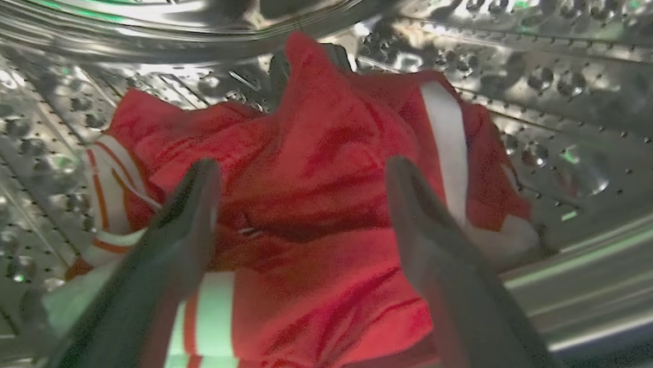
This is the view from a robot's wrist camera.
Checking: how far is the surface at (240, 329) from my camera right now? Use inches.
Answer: 5.3 in
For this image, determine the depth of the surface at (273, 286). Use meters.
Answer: 0.140 m
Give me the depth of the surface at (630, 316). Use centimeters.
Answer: 12.2 cm
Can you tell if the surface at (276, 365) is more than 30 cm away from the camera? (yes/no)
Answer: no
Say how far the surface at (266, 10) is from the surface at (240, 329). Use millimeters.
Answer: 285 mm
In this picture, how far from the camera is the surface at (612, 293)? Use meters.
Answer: 0.130 m
